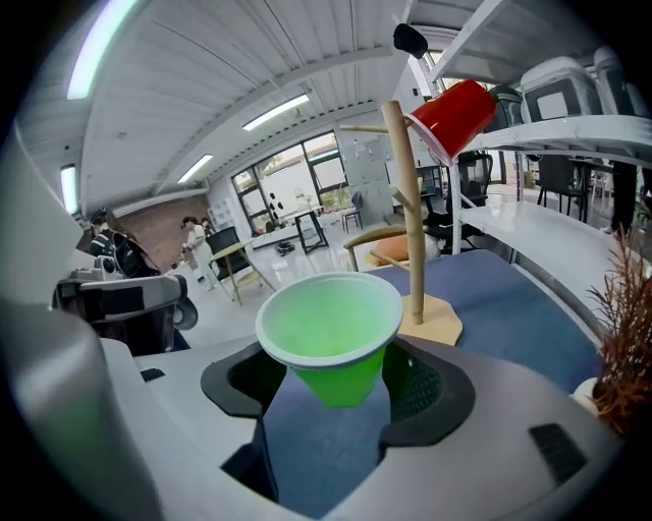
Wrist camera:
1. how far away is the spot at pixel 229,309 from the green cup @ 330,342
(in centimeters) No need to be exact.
235 centimeters.
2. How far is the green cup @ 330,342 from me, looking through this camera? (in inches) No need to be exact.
4 inches.
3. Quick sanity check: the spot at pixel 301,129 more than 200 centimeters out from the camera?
Yes.
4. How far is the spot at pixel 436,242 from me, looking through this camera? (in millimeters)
1204 millimeters.
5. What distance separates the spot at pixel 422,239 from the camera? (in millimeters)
180 millimeters.
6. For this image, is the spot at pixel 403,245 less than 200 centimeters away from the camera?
Yes.
